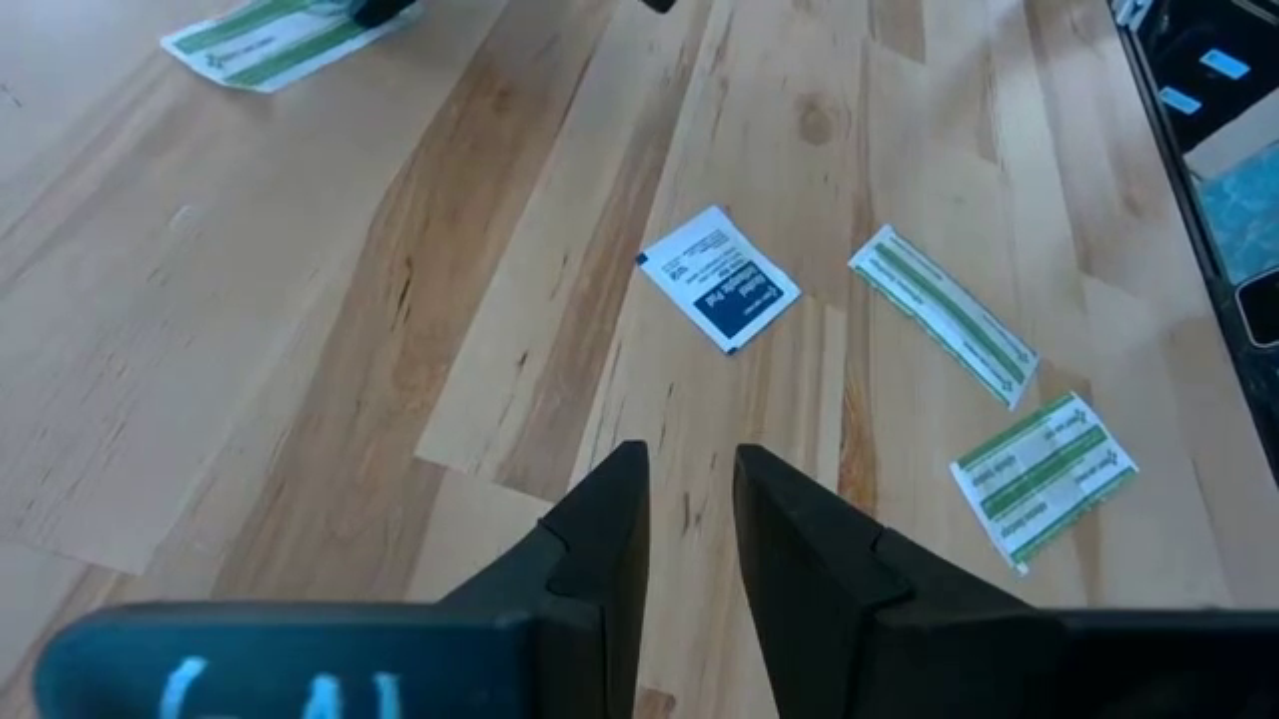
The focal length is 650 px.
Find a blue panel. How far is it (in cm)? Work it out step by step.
Position in the image: (718, 278)
Edges: (673, 232), (766, 326)
Span in the image = √((766 - 673)² + (326 - 232)²) = 132 px
True span ≈ 5.1 cm
Depth = focal length · true span / span in the image = 650 · 5.1 / 132 = 25.1 cm
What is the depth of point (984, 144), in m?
0.358
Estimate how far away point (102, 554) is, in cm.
14.6
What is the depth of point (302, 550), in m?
0.159
